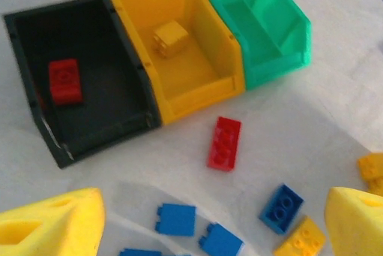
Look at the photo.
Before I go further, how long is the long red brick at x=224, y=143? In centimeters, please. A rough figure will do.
Best guess, 7 cm.

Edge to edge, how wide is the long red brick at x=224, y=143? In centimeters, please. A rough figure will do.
I'd put it at 3 cm.

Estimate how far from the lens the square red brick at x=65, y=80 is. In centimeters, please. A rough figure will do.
Close to 36 cm.

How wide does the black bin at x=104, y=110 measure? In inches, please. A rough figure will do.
About 5 in.

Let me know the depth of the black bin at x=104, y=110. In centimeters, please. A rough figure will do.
It's 38 cm away.

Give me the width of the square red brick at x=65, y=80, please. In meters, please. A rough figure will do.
0.04 m, roughly.

